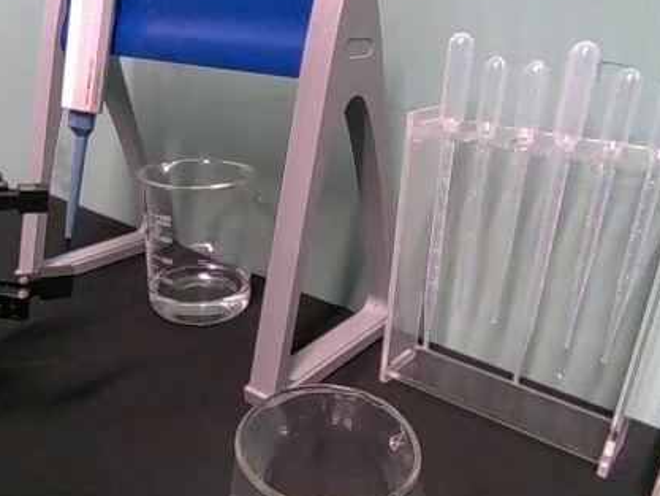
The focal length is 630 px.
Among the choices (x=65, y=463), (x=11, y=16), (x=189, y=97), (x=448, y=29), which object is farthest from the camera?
(x=11, y=16)

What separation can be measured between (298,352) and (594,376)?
0.678 ft

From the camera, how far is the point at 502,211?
42.3 cm

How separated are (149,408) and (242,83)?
0.297 m

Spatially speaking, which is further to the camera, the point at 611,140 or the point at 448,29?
the point at 448,29

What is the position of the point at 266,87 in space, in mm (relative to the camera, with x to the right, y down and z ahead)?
(-54, -136, 535)

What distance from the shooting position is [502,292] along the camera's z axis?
445 mm

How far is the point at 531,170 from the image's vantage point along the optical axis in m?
0.405

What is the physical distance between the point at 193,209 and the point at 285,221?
0.362 feet

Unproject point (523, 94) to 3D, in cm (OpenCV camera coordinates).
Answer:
(10.6, -8.4, 35.3)

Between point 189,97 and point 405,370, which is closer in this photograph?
point 405,370

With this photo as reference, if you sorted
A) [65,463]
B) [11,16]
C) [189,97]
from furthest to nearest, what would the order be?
[11,16] > [189,97] > [65,463]

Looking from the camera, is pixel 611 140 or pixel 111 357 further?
pixel 111 357

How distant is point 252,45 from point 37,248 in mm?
280

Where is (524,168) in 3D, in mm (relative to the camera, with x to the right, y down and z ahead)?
(122, -50, 402)

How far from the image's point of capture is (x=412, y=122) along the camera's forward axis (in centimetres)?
37.4

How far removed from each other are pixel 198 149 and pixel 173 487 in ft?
1.194

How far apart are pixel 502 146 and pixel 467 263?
11.7 cm

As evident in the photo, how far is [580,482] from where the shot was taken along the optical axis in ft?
1.158

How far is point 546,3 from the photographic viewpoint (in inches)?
15.07

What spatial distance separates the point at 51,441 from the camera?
1.168 ft

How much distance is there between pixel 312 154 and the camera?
36.7 centimetres

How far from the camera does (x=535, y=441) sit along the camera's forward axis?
383mm
